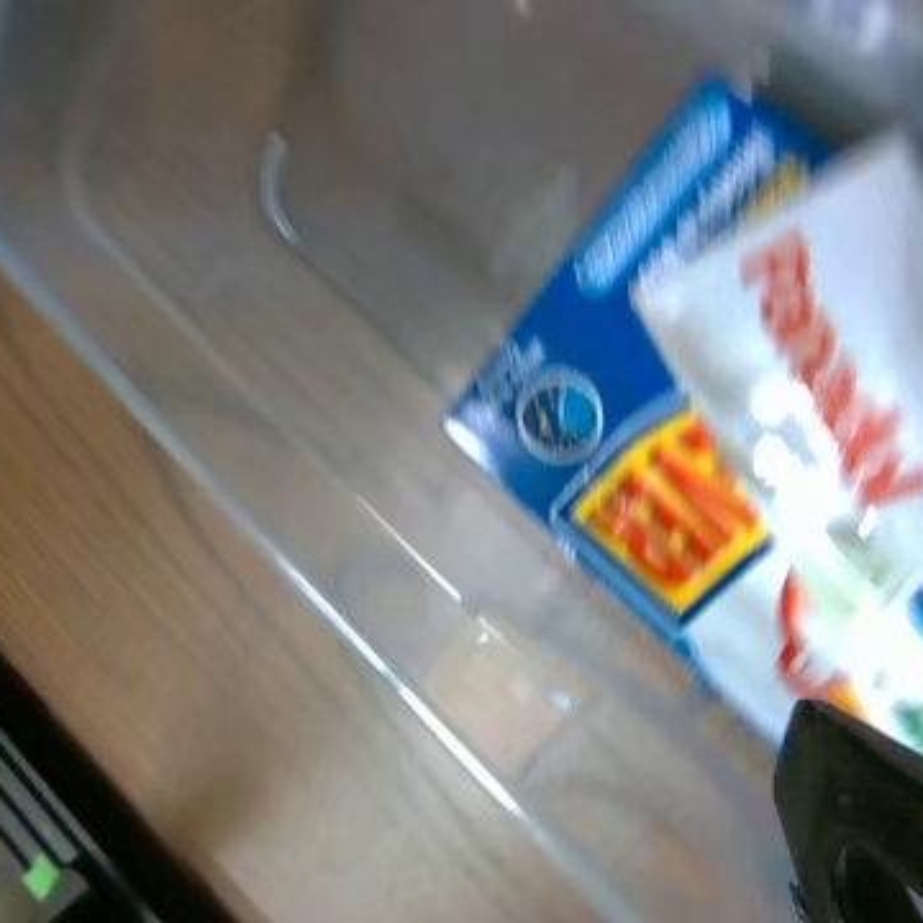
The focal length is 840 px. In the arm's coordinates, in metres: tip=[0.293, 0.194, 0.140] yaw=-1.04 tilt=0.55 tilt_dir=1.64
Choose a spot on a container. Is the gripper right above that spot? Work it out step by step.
Container: at (278, 188)
Spot straight below the gripper: (613, 523)
Error right in the image ≈ -0.118 m
Error up in the image ≈ 0.085 m
Image right, in the arm's axes = (cos(yaw), sin(yaw)) = (cos(-1.04), sin(-1.04)) = (0.506, -0.862)
Image up, in the arm's axes = (-sin(yaw), cos(yaw)) = (0.862, 0.506)
Move = error right × image right + error up × image up = -0.118 × (0.506, -0.862) + 0.085 × (0.862, 0.506) = (0.014, 0.145) m
Target = tip + move = (0.293, 0.194) + (0.014, 0.145) = (0.307, 0.339) m
Length of the move = √(0.014² + 0.145²) = 0.146 m
Lined up (within 0.02 m)? 0.146 ≥ 0.02, so no
